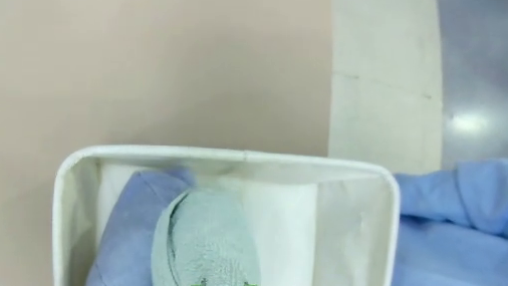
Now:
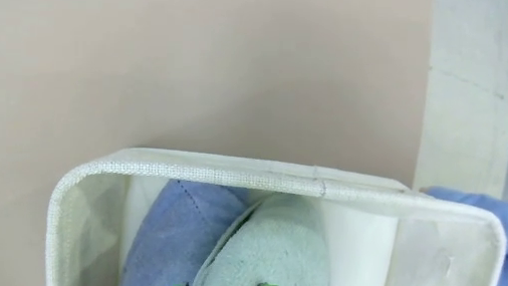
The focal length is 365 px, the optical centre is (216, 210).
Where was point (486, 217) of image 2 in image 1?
[377, 170]
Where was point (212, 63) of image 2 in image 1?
[161, 81]
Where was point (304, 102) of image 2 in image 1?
[234, 107]
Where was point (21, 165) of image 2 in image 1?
[8, 171]
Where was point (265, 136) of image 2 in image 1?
[205, 135]
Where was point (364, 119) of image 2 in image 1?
[283, 116]
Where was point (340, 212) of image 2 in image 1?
[272, 188]
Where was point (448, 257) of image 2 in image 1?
[359, 211]
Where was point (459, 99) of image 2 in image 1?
[386, 104]
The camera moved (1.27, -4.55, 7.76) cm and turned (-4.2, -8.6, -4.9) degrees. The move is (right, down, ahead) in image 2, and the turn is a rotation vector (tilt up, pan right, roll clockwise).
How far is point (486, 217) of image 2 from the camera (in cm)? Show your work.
Same point in image 1: (377, 170)
Lens distortion: too large to triangulate
Estimated depth ≈ 18.3 cm
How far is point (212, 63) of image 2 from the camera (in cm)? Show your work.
Same point in image 1: (161, 81)
Lens distortion: too large to triangulate
Estimated depth ≈ 29.4 cm
